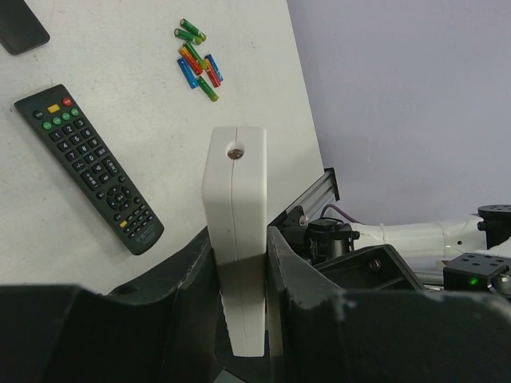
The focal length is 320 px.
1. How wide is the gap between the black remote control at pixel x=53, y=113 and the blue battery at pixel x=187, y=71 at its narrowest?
0.168 m
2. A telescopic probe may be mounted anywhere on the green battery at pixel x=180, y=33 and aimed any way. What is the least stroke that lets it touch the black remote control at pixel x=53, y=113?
0.188 m
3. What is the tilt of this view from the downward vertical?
54°
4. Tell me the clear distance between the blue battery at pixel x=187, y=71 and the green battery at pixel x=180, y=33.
0.029 m
